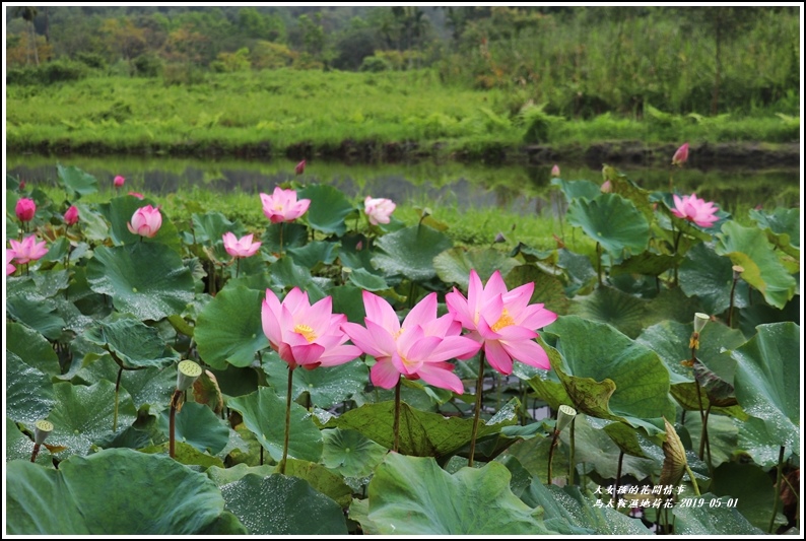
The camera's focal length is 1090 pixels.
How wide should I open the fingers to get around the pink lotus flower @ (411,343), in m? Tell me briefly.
About 0.22 m, judging by the image.

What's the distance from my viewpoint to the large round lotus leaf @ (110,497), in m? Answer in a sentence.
That's 1.77 m.

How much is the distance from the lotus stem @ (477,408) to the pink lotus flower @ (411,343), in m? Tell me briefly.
Estimated: 0.16 m.

